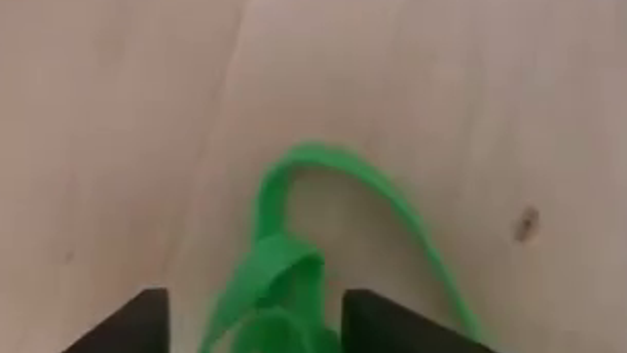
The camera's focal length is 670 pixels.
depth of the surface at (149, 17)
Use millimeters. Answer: 108 mm
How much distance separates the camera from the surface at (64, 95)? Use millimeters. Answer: 108 mm
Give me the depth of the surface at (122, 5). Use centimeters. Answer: 10.8 cm
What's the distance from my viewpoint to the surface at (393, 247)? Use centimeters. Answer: 11.4 cm
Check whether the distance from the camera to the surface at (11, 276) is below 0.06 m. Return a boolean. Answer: false
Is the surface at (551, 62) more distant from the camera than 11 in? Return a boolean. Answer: false
